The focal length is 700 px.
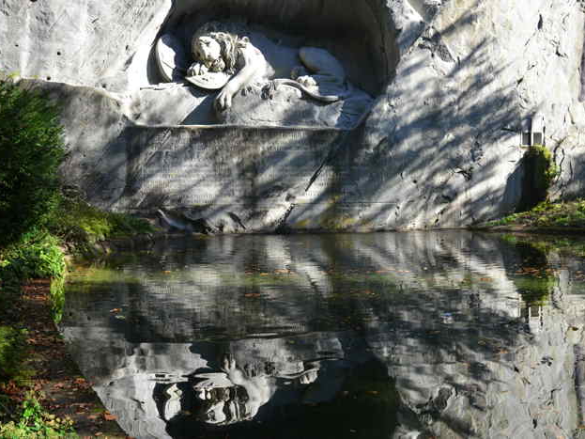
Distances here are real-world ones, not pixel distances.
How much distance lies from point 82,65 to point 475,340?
13.7 meters

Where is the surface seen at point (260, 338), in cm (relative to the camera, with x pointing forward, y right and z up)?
(575, -26, -97)

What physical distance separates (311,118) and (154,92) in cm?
395

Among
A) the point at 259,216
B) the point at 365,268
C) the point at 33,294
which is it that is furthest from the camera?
the point at 259,216

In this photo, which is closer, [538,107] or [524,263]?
[524,263]

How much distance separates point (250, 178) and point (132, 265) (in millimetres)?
6256

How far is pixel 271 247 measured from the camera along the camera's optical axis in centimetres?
1304

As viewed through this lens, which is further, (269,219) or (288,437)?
(269,219)

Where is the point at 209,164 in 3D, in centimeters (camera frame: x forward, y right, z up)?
(1630, -191, 126)

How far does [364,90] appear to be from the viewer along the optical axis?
19.5 meters

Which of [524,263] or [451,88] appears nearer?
[524,263]

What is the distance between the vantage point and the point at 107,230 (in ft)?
44.8

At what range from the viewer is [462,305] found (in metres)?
6.90

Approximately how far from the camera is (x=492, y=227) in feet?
56.4

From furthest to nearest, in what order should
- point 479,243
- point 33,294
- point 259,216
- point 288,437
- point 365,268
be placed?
1. point 259,216
2. point 479,243
3. point 365,268
4. point 33,294
5. point 288,437

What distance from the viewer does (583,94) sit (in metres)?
18.4

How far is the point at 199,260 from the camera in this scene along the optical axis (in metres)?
11.0

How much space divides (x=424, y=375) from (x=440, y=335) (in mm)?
1091

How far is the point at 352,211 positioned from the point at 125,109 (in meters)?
5.85

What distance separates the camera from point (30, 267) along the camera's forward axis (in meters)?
8.10

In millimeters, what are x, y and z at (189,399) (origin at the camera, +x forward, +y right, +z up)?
(4258, -625, -1084)

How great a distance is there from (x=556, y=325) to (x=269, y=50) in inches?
576

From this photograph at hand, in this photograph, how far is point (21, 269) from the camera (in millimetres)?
7876
